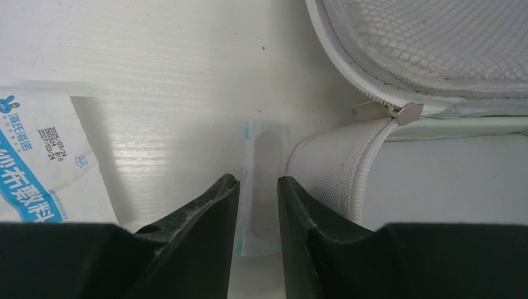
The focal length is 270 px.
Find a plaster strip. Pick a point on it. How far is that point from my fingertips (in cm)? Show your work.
Where the fingertips would meet: pixel (257, 181), depth ≈ 14.9 cm
Plaster strip: pixel (264, 146), depth ≈ 18.7 cm
Forward = object depth − fingertip depth = 18.7 − 14.9 = 3.8 cm
Right of the fingertips ≈ 0.5 cm
Down from the fingertips ≈ -1.9 cm
Total distance = √(forward² + right² + down²) = √(3.8² + 0.5² + (-1.9)²) = 4.3 cm
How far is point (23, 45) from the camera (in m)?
0.152
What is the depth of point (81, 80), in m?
0.159
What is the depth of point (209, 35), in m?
0.180
